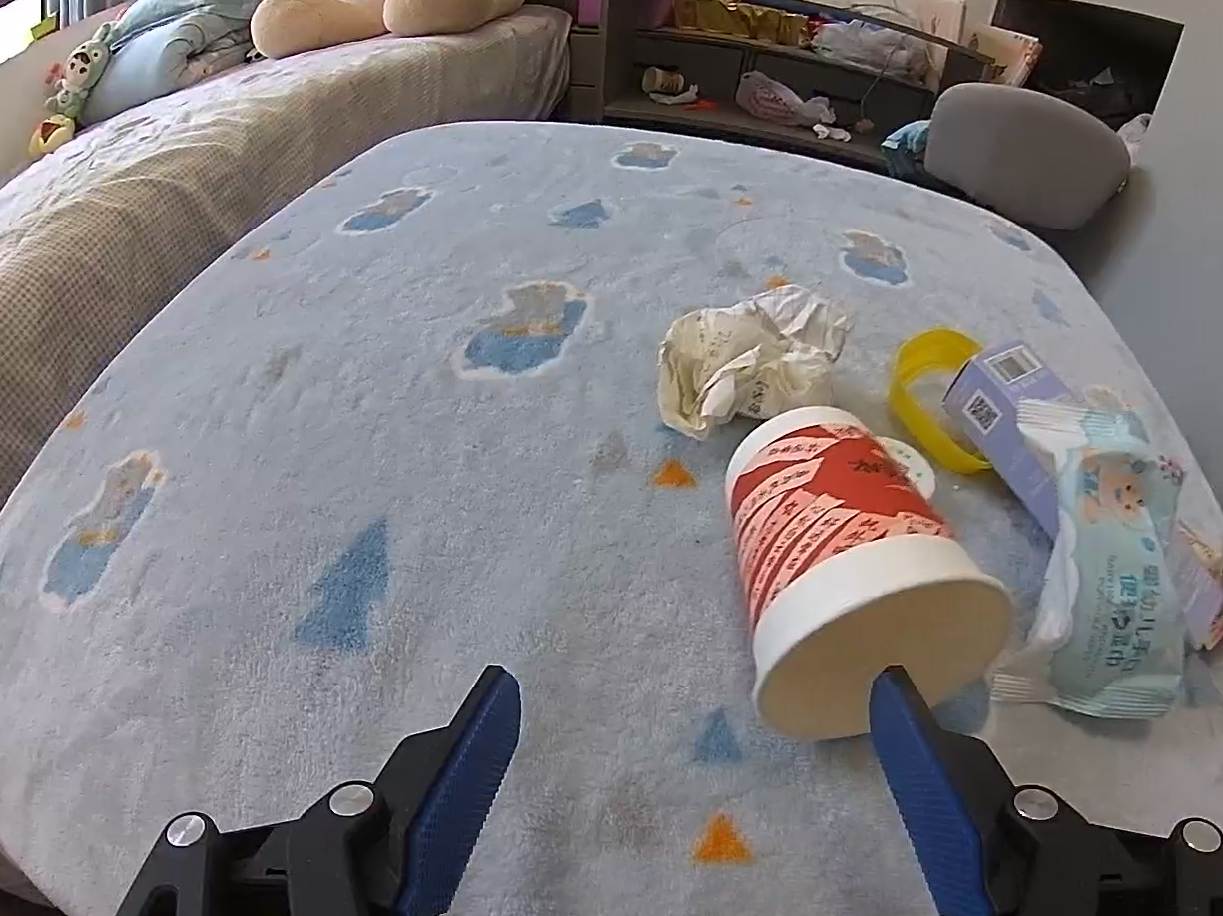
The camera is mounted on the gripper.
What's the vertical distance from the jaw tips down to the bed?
About 0.042 m
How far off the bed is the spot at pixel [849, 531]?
About 0.059 m
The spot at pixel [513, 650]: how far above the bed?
About 0.000 m
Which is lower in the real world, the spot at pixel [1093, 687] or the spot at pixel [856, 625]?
The spot at pixel [1093, 687]
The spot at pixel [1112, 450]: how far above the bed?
About 0.067 m
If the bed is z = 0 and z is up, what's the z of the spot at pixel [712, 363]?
About 0.028 m
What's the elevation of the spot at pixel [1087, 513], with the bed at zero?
About 0.054 m
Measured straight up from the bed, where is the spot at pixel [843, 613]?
About 0.059 m
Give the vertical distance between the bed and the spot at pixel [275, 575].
About 0.000 m
